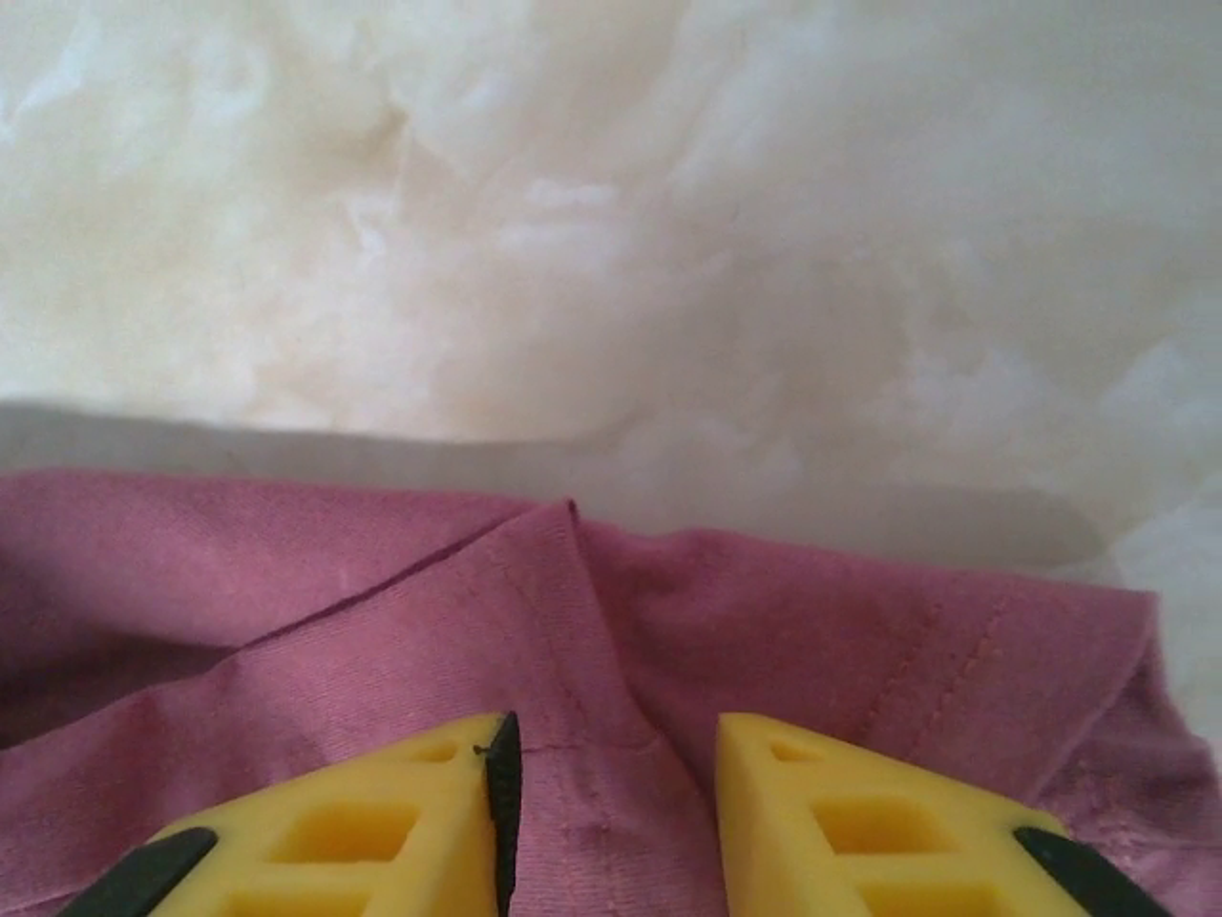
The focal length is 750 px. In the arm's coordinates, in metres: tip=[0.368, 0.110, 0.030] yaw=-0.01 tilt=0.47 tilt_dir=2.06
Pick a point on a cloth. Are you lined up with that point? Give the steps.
Cloth: pixel (214, 639)
Going straight down, the gripper lands at: (632, 721)
Error right in the image ≈ -0.067 m
Error up in the image ≈ 0.007 m
Image right, in the arm's axes = (cos(yaw), sin(yaw)) = (cos(-0.01), sin(-0.01)) = (1.000, -0.010)
Image up, in the arm's axes = (-sin(yaw), cos(yaw)) = (0.010, 1.000)
Move = error right * image right + error up * image up = -0.067 * (1.000, -0.010) + 0.007 * (0.010, 1.000) = (-0.067, 0.008) m
Target = tip + move = (0.368, 0.110) + (-0.067, 0.008) = (0.301, 0.118) m
Distance to move = sqrt((-0.067)^2 + 0.008^2) = 0.067 m
Lined up (within 0.02 m)? 0.067 >= 0.02, so no
